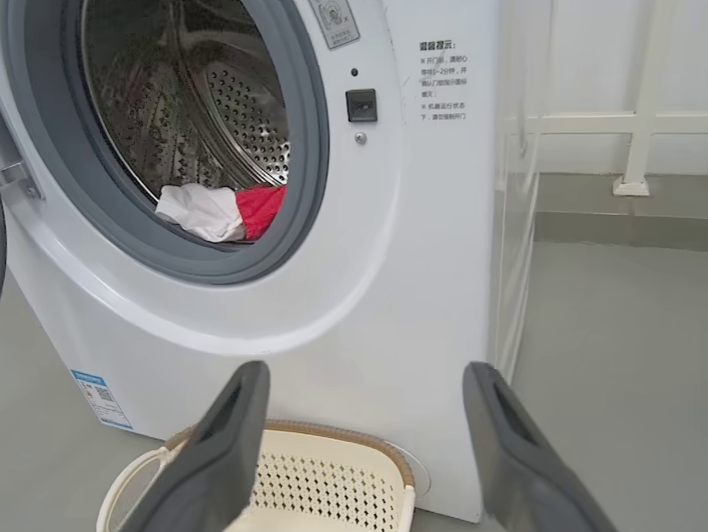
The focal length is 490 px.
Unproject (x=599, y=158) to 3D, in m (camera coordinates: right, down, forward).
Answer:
(0.630, -0.272, 1.301)

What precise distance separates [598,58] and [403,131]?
1079 mm

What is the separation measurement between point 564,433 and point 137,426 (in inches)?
25.12

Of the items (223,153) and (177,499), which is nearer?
(177,499)

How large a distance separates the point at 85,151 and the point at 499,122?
455 millimetres

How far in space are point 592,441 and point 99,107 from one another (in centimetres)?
76.1

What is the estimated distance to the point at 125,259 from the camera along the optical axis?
56.7cm

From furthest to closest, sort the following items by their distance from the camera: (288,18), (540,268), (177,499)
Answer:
(540,268)
(288,18)
(177,499)

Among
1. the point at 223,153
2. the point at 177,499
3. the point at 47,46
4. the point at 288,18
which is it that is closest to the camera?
the point at 177,499

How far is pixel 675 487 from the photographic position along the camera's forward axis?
1.870 feet

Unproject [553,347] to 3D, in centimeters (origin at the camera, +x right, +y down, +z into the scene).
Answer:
(35.0, 14.3, 84.5)

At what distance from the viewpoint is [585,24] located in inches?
47.08

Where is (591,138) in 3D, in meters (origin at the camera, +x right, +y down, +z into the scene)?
(0.600, -0.317, 1.287)

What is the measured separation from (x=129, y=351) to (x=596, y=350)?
2.423 ft

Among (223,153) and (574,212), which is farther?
(574,212)

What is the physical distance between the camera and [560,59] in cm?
124.0

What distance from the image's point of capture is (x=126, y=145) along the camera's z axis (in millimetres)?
633

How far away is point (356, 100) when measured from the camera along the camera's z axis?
14.91 inches

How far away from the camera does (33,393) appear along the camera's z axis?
0.909 m

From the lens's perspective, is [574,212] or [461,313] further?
[574,212]

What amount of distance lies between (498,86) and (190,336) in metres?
0.425

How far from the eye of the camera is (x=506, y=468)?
0.256 feet

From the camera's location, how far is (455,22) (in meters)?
0.315
